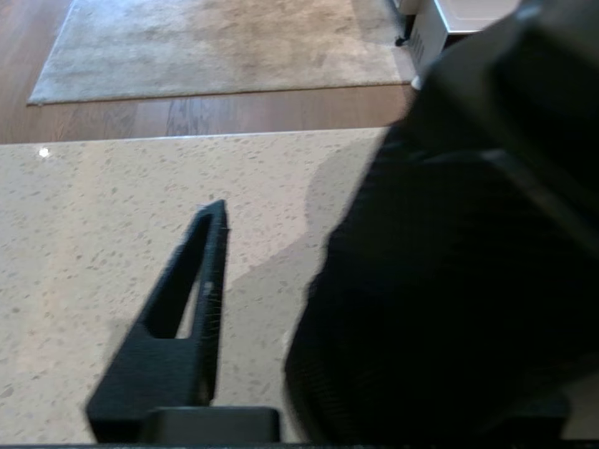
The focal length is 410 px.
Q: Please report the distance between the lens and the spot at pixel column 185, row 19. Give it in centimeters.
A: I'd say 186 centimetres.
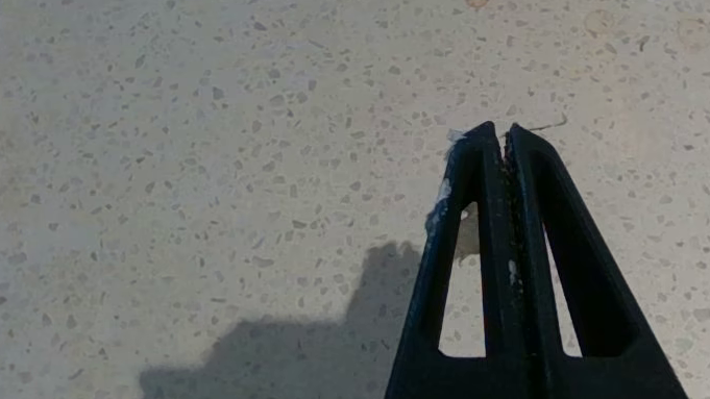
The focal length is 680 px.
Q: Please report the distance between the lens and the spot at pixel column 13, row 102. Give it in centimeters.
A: I'd say 26 centimetres.
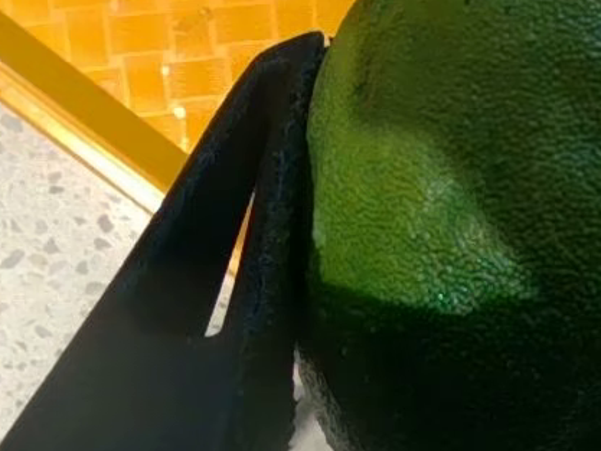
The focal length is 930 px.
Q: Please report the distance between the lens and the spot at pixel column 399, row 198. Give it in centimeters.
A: I'd say 9 centimetres.
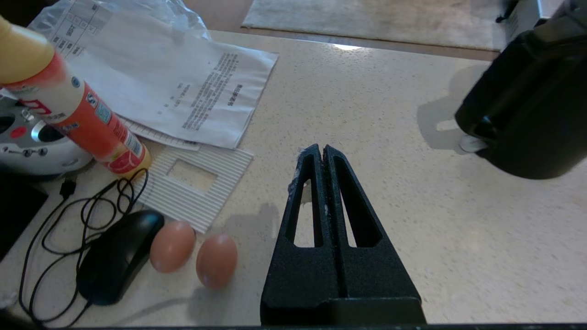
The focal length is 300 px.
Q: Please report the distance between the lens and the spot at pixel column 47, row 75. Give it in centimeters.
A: I'd say 27 centimetres.
